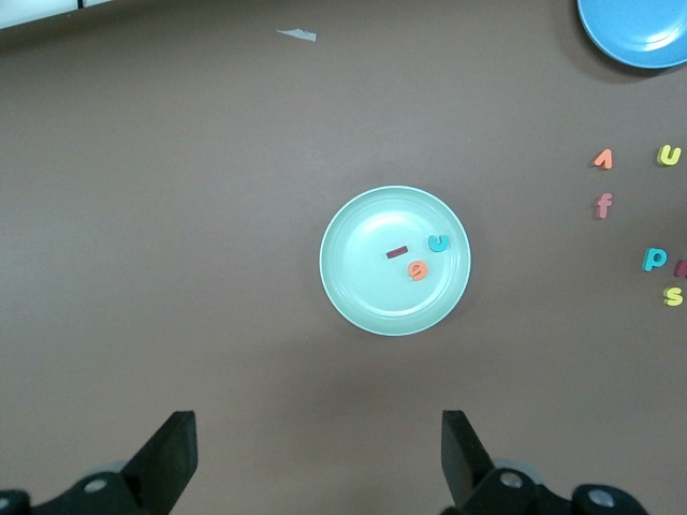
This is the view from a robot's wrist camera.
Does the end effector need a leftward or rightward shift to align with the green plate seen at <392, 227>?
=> Right.
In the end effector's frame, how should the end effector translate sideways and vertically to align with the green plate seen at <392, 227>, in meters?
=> Right: 0.071m, then up: 0.073m.
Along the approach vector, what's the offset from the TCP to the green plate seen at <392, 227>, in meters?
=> 0.403m.
